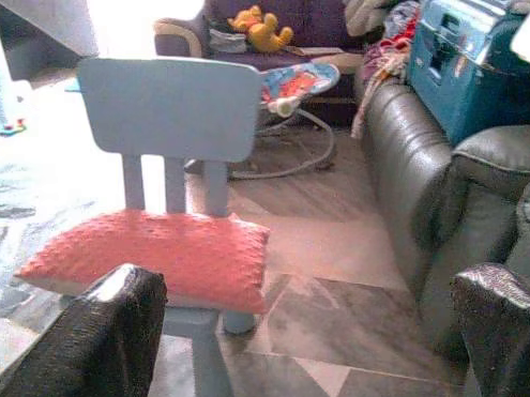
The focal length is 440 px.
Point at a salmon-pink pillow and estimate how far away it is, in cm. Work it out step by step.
Position in the image: (208, 257)
Edges: (45, 247), (263, 266)
Apparent size = √((263 - 45)² + (266 - 247)²) = 219 px
Actual size ≈ 39.6 cm
Distance = focal length × actual size / apparent size = 440 × 39.6 / 219 = 79.6 cm
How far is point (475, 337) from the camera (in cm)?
9.3
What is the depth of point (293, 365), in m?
1.034
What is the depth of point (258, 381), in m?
0.995
